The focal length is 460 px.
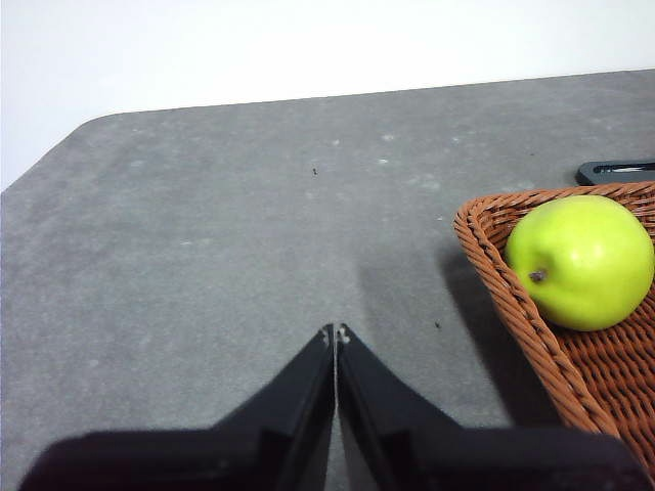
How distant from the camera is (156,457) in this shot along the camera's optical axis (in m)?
0.053

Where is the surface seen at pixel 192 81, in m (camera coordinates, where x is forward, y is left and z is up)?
(0.687, 0.209, 0.243)

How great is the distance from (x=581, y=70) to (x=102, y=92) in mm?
735

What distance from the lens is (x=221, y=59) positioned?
0.674m

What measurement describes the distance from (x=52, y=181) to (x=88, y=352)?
12.26 inches

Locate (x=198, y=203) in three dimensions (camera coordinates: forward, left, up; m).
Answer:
(0.459, 0.135, 0.043)

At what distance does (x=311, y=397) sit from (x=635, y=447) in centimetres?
19.1

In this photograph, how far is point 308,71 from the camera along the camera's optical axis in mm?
694

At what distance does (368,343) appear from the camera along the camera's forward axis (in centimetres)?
29.0

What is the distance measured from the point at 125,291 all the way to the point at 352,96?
0.498 metres

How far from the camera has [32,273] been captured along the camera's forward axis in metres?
0.374

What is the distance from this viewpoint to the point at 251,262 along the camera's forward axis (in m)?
0.370

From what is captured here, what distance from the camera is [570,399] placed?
6.84 inches

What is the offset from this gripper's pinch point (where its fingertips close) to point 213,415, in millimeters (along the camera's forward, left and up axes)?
(119, 66, -65)

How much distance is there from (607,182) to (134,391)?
1.403 feet

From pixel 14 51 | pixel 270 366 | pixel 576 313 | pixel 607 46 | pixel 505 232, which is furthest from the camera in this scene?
pixel 607 46

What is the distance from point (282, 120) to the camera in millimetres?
655

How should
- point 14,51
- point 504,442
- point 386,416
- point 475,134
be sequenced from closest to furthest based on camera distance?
point 504,442, point 386,416, point 475,134, point 14,51

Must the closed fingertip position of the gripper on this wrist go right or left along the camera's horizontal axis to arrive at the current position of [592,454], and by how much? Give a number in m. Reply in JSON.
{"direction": "right", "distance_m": 0.029}

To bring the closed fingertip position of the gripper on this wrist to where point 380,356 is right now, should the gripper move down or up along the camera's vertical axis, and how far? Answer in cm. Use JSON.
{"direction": "down", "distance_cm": 4.0}

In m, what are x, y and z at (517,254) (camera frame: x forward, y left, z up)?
(0.252, -0.098, -0.004)

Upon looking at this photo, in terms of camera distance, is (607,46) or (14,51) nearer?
(14,51)

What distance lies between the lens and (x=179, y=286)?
348mm

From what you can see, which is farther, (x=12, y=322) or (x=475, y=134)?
(x=475, y=134)

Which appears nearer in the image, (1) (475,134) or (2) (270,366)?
(2) (270,366)

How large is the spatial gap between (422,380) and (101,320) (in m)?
0.219

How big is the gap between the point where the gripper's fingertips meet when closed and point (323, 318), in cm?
17.9
